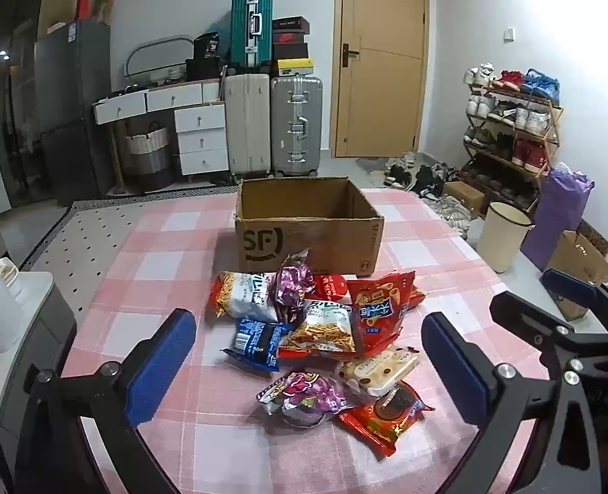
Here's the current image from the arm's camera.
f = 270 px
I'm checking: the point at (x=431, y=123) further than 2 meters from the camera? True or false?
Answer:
True.
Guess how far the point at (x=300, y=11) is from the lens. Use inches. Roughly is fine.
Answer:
79 inches.
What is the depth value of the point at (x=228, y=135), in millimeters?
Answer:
2117 millimeters.
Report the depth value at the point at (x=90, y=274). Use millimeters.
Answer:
1292 millimeters.
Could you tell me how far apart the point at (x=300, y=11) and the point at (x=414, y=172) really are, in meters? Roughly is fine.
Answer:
2.05 meters.
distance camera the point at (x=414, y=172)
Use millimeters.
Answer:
2537 millimeters.
